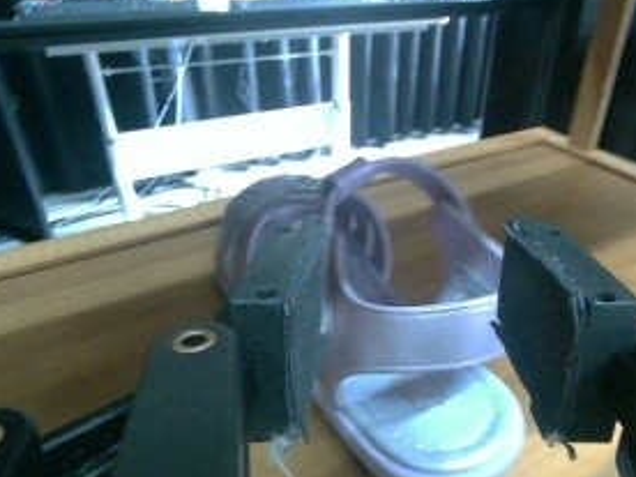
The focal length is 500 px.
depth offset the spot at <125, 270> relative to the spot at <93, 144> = -172 centimeters
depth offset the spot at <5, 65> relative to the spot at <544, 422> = 169 centimeters
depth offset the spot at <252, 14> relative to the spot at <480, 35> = -122 centimeters
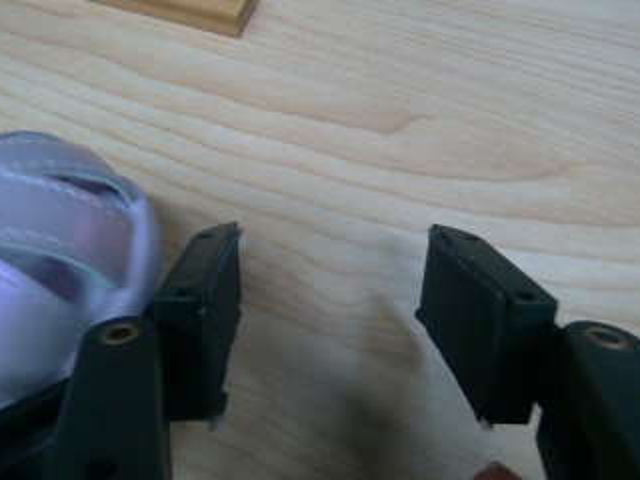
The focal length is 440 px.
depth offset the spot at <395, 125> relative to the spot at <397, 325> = 3 centimeters
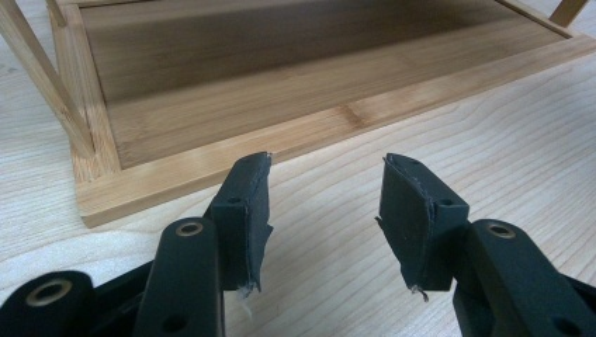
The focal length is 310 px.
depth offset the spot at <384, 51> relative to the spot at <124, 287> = 19 centimeters
